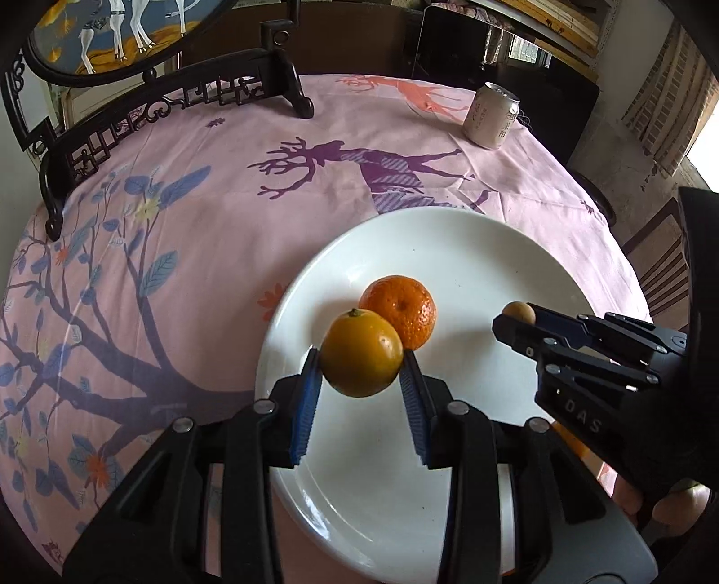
> What's the depth of the spot at <295, 76> in this frame, in m? Digits only.
0.276
> What's the depth of the spot at <357, 292> in this frame, in m? Digits only.
0.171
> What's the depth of the spot at <397, 349> in this frame, in m? Digits only.
0.107
> What's the depth of the spot at <381, 350> in this frame, in m? Digits only.
0.100
> What's the depth of the spot at <456, 267> in this frame, in m? Digits only.
0.197
